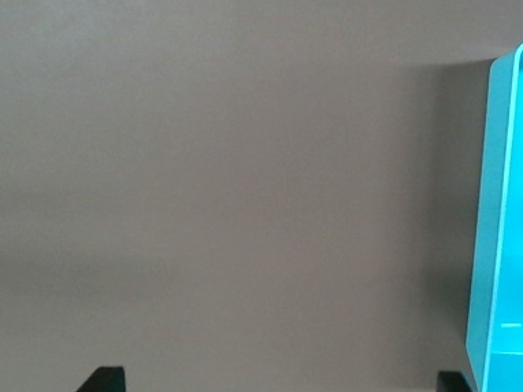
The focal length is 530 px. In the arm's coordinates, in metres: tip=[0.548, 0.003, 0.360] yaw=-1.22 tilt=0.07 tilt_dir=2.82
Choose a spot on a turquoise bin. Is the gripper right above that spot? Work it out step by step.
Turquoise bin: pixel (498, 213)
Spot straight below the gripper: (323, 184)
Offset right in the picture ~ 0.140 m
Offset up in the picture ~ -0.007 m
Picture right, in the arm's axes = (cos(yaw), sin(yaw)) = (cos(-1.22), sin(-1.22)) = (0.344, -0.939)
Picture up, in the arm's axes = (-sin(yaw), cos(yaw)) = (0.939, 0.344)
Move = offset right * picture right + offset up * picture up = 0.140 * (0.344, -0.939) + (-0.007) * (0.939, 0.344) = (0.042, -0.134) m
Goal = tip + move = (0.548, 0.003) + (0.042, -0.134) = (0.590, -0.131) m
Length of the move = sqrt(0.042**2 + (-0.134)**2) = 0.140 m
Lined up (within 0.02 m)? 0.140 >= 0.02, so no
